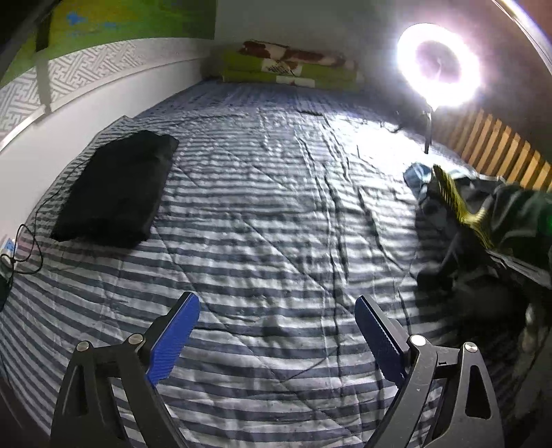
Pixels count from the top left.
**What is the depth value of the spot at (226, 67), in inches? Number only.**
36.6

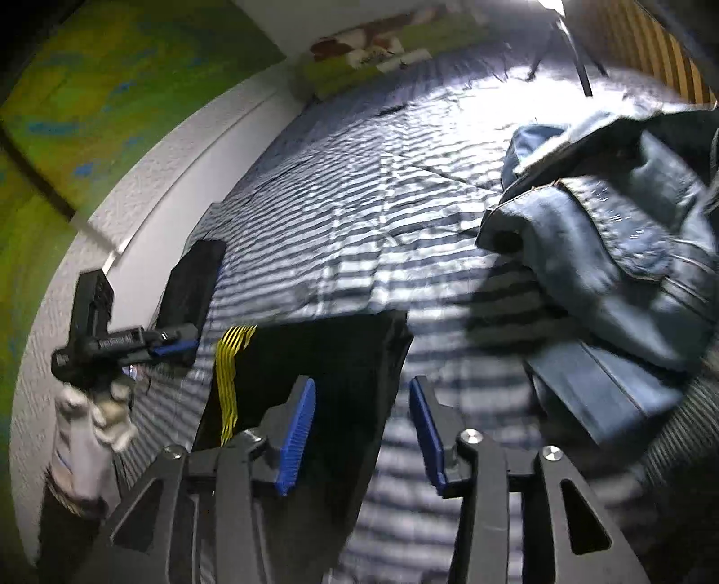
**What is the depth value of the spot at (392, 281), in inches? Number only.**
9.5

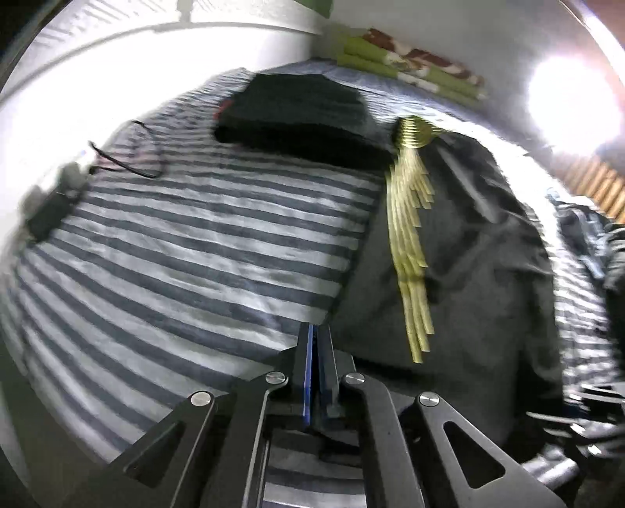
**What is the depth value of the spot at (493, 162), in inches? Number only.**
10.8

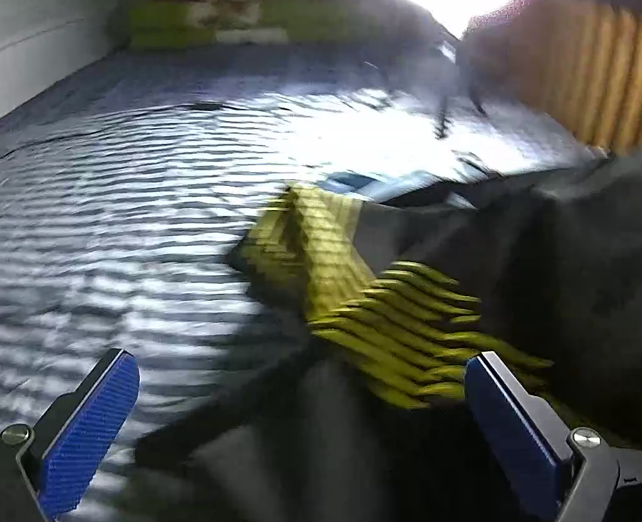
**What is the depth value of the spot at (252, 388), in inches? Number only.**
9.5

